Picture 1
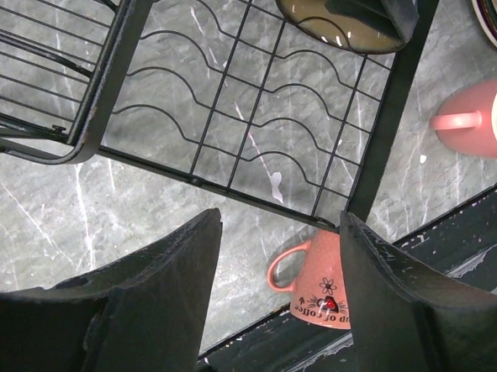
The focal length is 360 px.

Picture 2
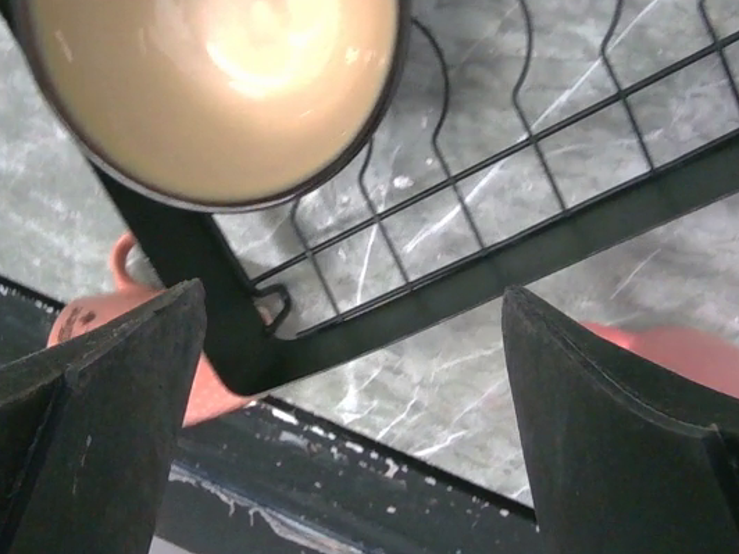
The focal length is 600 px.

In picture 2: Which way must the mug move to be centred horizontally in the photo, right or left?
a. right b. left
a
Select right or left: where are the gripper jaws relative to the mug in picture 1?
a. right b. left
b
